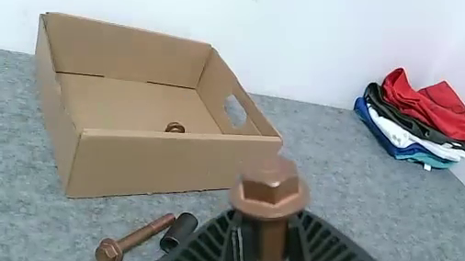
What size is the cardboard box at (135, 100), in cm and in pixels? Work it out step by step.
Real span ≈ 20.1 cm
Opposite edges: (42, 106), (247, 94)
Span in pixels = √((247 − 42)² + (106 − 94)²) = 205 px
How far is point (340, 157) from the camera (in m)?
0.588
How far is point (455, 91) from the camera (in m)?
0.779
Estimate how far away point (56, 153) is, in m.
0.337
